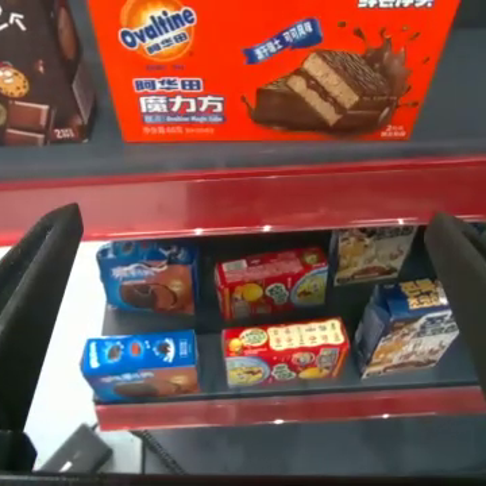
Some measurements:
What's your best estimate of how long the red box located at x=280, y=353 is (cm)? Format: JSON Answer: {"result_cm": 14.8}
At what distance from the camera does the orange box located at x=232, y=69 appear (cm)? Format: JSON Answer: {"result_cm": 23.3}
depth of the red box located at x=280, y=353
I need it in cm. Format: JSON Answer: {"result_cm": 52.9}
